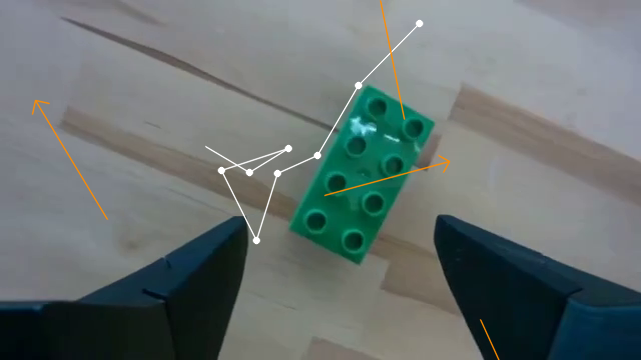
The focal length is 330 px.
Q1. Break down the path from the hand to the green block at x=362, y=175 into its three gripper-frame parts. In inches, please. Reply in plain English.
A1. Expressed in the hand's own frame, the displacement to the green block at x=362, y=175 is 0.2 in right, 0.5 in up and 0.8 in forward.

